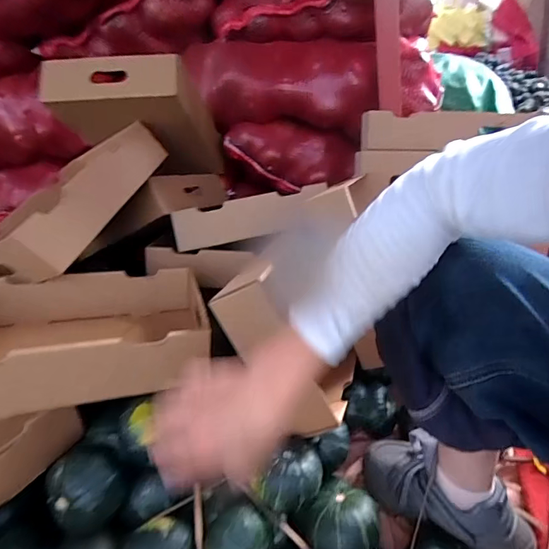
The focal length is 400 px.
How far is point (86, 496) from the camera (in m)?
0.45
